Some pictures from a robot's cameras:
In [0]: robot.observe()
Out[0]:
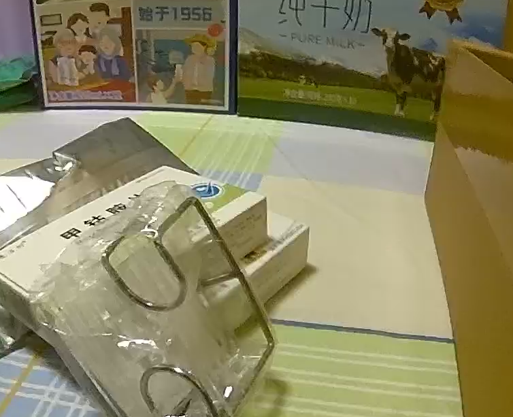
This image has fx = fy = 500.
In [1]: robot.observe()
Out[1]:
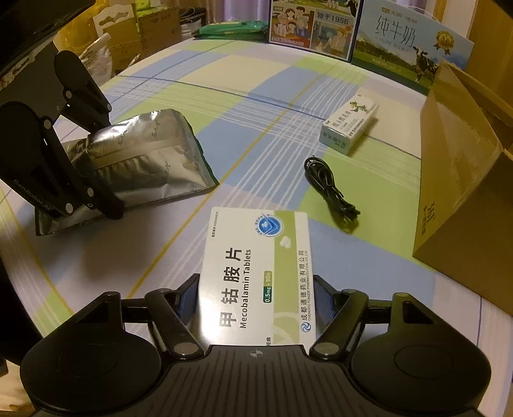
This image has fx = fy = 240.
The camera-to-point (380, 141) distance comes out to 281 mm.
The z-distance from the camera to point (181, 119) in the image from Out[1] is 195 mm.
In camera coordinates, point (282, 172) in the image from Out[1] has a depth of 234 mm.
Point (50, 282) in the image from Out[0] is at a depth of 180 mm.
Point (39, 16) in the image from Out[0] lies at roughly 498 mm from the camera.
